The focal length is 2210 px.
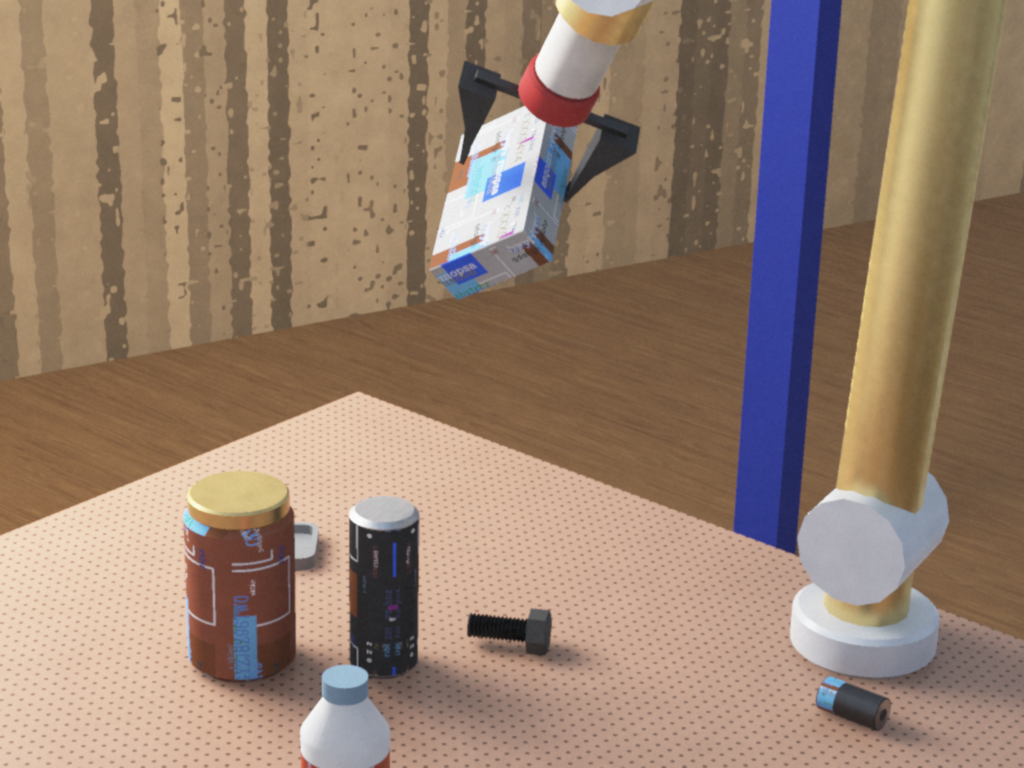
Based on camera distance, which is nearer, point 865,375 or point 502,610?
point 865,375

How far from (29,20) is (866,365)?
2.751 m

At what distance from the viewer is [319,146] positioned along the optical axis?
14.667ft

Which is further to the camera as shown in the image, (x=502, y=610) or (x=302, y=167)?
(x=302, y=167)

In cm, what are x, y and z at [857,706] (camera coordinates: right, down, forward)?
(25.6, 23.9, 163.9)

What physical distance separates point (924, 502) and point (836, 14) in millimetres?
1684

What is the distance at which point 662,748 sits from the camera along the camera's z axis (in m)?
1.615

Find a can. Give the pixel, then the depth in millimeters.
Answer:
(384, 586), 1661 millimeters

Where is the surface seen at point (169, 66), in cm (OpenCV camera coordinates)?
(-65.7, -60.9, 423.7)

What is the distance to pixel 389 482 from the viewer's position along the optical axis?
2022mm

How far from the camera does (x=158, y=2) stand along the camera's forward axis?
418.0 cm

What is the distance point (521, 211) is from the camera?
1.738 m

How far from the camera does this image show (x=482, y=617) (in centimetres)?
174.3

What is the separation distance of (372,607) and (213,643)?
0.123m

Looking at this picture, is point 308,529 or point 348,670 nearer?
point 348,670

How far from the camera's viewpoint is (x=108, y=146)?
4228 millimetres

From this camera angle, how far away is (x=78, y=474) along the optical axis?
389.8 cm

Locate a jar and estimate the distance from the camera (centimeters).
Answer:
(240, 576), 164.4 centimeters

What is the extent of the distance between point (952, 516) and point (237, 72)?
5.322 feet
